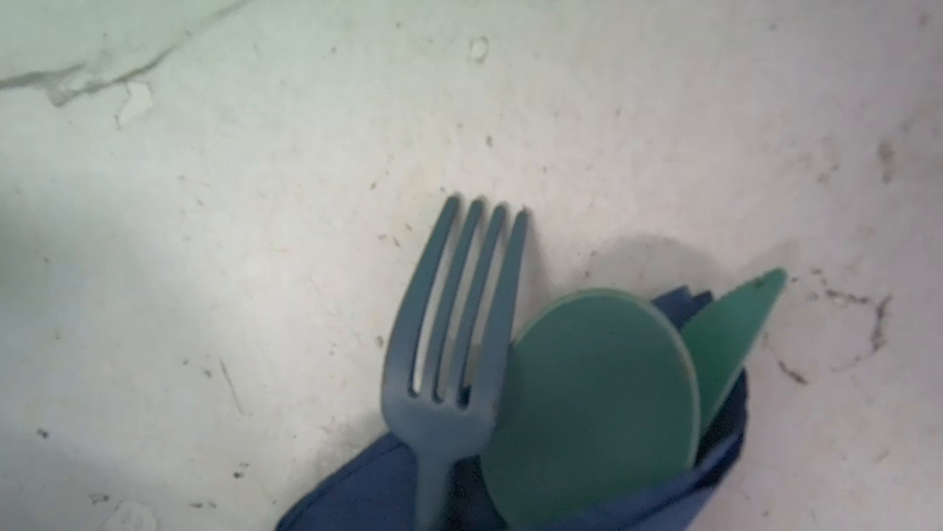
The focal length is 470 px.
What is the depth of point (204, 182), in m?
0.10
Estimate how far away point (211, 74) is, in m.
0.10
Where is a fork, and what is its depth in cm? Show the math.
Position in the image: (441, 419)
Edges: (385, 363), (503, 383)
Apparent size = √((503 - 385)² + (383 - 363)²) = 120 px
Actual size ≈ 2.2 cm
Distance from the camera = focal length · actual size / apparent size = 470 · 2.2 / 120 = 8.6 cm
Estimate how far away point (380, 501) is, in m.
0.10
